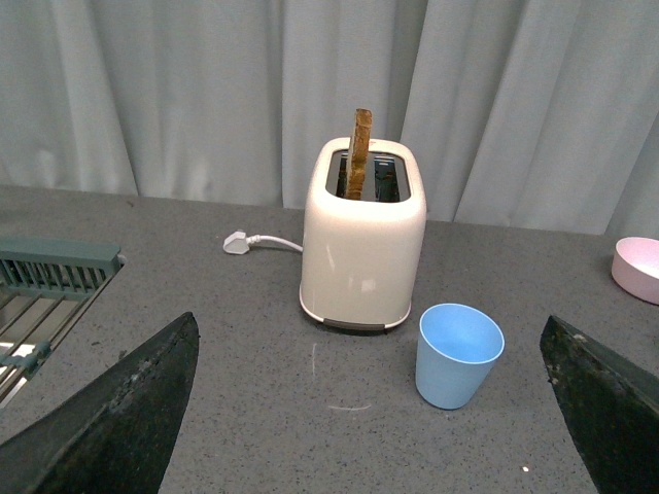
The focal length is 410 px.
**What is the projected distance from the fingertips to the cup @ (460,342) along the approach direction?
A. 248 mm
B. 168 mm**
A

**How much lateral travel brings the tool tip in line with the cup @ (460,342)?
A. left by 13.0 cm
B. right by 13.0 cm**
B

